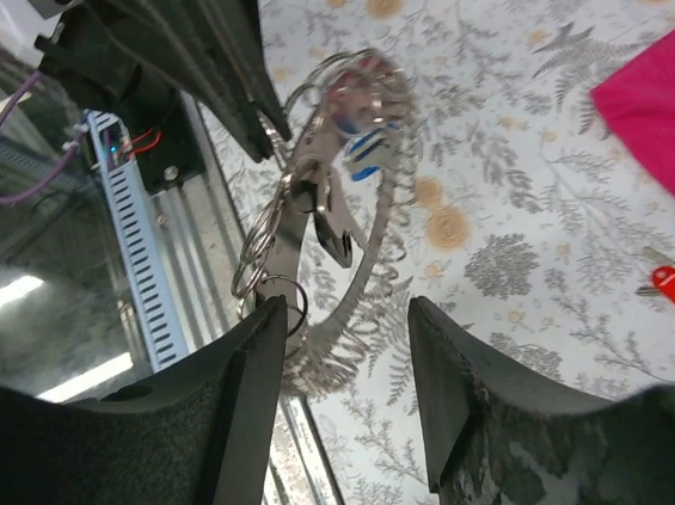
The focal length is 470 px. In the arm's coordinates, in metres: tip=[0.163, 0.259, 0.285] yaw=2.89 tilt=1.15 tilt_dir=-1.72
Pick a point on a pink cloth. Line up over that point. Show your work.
Pink cloth: pixel (663, 103)
Where the gripper would land: (420, 348)
Offset right in the image: about 0.216 m
Offset up in the image: about 0.201 m
Image right, in the arm's axes = (cos(yaw), sin(yaw)) = (cos(2.89), sin(2.89)) = (-0.969, 0.249)
Image up, in the arm's axes = (-sin(yaw), cos(yaw)) = (-0.249, -0.969)
Move = offset right * image right + offset up * image up = 0.216 * (-0.969, 0.249) + 0.201 * (-0.249, -0.969) = (-0.259, -0.141) m
Target = tip + move = (0.163, 0.259) + (-0.259, -0.141) = (-0.096, 0.118) m
Distance to move = sqrt((-0.259)^2 + (-0.141)^2) = 0.295 m
Lined up before the move (within 0.02 m)? 0.295 >= 0.02, so no
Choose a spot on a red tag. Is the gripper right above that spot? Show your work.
Red tag: pixel (669, 279)
Where the gripper would land: (420, 348)
Offset right in the image: about 0.204 m
Offset up in the image: about 0.053 m
Image right, in the arm's axes = (cos(yaw), sin(yaw)) = (cos(2.89), sin(2.89)) = (-0.969, 0.249)
Image up, in the arm's axes = (-sin(yaw), cos(yaw)) = (-0.249, -0.969)
Move = offset right * image right + offset up * image up = 0.204 * (-0.969, 0.249) + 0.053 * (-0.249, -0.969) = (-0.211, -0.001) m
Target = tip + move = (0.163, 0.259) + (-0.211, -0.001) = (-0.048, 0.258) m
Distance to move = sqrt((-0.211)^2 + (-0.001)^2) = 0.211 m
Lined up (within 0.02 m)? 0.211 >= 0.02, so no
